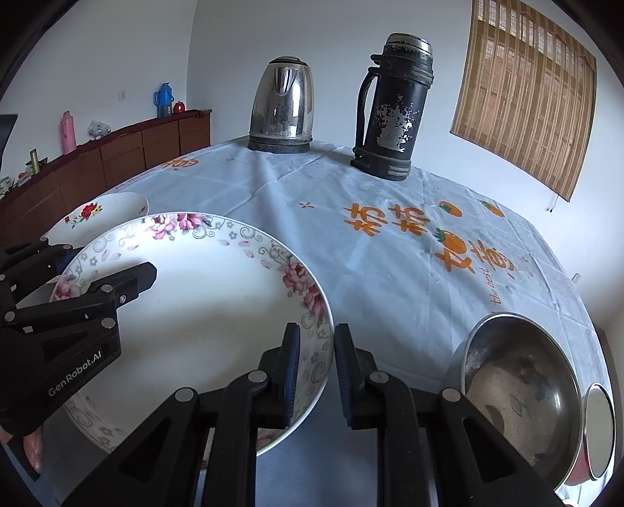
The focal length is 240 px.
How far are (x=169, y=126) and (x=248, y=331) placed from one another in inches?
87.67

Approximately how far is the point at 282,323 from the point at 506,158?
1.918m

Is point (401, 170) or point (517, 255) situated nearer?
point (517, 255)

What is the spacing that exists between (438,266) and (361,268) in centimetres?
10.0

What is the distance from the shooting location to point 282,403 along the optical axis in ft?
0.215

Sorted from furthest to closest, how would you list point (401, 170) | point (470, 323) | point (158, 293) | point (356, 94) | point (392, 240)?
point (356, 94)
point (401, 170)
point (392, 240)
point (470, 323)
point (158, 293)

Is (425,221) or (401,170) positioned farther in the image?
(401,170)

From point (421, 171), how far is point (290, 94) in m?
0.404

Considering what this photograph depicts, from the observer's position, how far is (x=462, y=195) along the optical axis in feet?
1.628

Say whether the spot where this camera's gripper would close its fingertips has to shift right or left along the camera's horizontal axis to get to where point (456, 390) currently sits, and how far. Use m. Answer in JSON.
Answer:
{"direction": "right", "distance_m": 0.047}

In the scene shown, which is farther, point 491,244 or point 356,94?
point 356,94

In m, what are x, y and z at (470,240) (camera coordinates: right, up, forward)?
(0.244, 0.044, 0.316)

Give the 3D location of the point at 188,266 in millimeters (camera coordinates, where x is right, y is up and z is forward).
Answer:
(-96, 1, 165)

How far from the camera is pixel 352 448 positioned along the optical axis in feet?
0.349

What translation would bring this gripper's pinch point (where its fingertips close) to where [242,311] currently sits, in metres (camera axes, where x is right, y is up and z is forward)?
(-0.049, 0.008, 0.023)

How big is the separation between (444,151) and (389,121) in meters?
1.357

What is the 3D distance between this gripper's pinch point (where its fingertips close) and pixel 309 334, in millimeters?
5

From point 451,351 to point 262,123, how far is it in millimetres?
569

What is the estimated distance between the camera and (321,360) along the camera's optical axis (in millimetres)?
109

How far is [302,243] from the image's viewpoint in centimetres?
24.4

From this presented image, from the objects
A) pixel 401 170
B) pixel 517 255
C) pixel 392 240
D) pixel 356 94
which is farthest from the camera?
pixel 356 94

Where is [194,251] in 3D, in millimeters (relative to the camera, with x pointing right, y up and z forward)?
(-93, 13, 170)

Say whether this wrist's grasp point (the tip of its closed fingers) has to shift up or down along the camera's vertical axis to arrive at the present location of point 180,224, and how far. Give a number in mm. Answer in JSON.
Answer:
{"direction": "up", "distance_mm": 71}

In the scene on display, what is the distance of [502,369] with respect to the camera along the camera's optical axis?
0.115 meters

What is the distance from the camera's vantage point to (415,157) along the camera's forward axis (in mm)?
1480

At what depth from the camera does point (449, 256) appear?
0.268m

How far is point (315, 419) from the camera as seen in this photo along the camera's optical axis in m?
0.118
